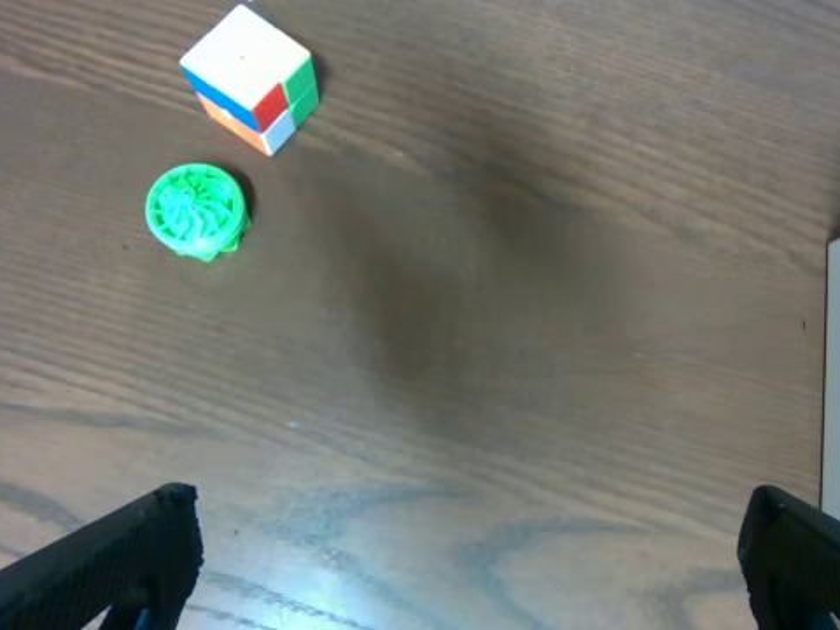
Q1. Compute the x-y correction (gripper frame, no approach) needed to point the gripper at the colourful cube at column 245, row 63. (Unit: inches)
A1. 4.6 inches to the left / 2.4 inches up

Q2. gap between jaw tips and the green round toy at column 196, row 212 in inches?
A2. ~10.8 inches

Q3. Please report the distance between the lens and the colourful cube at column 245, row 63. (Unit: inches)
A3. ~12.1 inches

